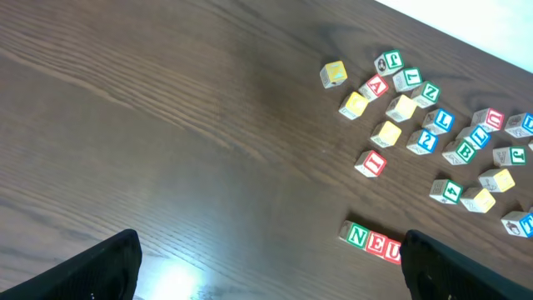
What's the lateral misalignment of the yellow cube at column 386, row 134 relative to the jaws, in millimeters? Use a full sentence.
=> The TCP must translate sideways to align with the yellow cube at column 386, row 134, by 185 millimeters to the right.
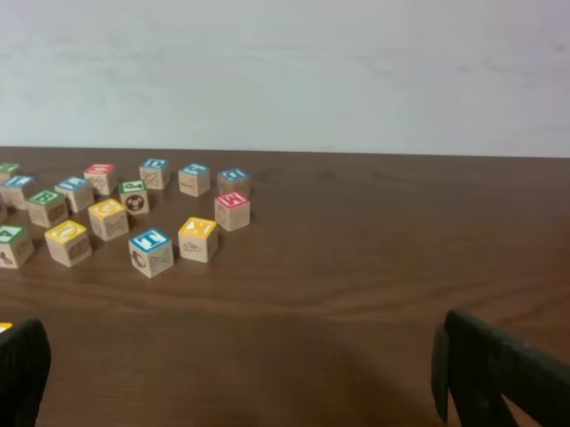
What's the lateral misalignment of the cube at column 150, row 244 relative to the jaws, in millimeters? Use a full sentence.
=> The TCP must translate sideways to align with the cube at column 150, row 244, by 81 millimeters to the left.
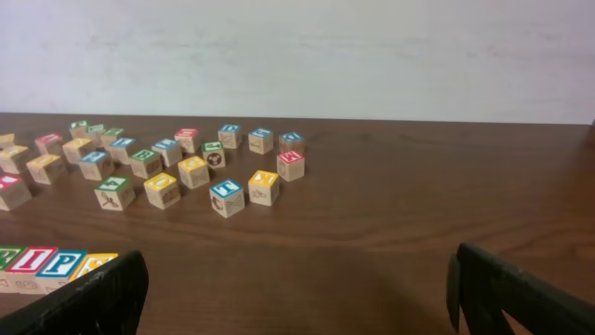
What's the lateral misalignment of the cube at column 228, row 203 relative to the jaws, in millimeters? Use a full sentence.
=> The TCP must translate sideways to align with the cube at column 228, row 203, by 78 millimeters to the left.
